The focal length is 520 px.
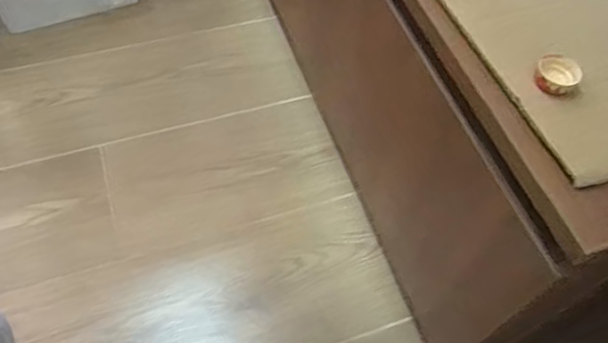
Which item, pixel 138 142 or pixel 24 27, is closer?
pixel 138 142

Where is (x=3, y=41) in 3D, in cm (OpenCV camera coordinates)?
(-51.1, -22.0, 90.4)

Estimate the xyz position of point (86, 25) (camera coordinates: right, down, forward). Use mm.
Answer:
(-386, -258, 938)

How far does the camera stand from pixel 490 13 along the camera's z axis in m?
0.418

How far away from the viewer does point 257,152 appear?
82.1cm

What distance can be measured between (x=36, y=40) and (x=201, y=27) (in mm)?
281

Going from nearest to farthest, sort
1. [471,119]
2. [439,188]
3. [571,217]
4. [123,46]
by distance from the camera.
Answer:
[571,217] → [471,119] → [439,188] → [123,46]

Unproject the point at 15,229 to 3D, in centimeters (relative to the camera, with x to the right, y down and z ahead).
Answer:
(-39.9, 8.0, 73.5)

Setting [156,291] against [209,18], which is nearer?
[156,291]

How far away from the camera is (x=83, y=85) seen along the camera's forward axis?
0.873m

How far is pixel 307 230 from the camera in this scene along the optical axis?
749mm

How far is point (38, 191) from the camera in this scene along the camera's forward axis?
76.8 centimetres

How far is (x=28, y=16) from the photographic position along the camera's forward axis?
0.921 metres

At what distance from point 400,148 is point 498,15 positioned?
0.210m

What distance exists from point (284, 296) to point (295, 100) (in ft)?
1.110

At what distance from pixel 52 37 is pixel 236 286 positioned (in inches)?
22.21

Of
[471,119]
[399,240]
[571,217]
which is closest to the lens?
[571,217]

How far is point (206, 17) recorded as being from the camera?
977 millimetres

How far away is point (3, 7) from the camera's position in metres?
0.909

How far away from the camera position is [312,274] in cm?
71.3

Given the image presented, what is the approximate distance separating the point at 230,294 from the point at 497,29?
47.1cm

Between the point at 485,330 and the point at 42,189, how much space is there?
63.3 centimetres
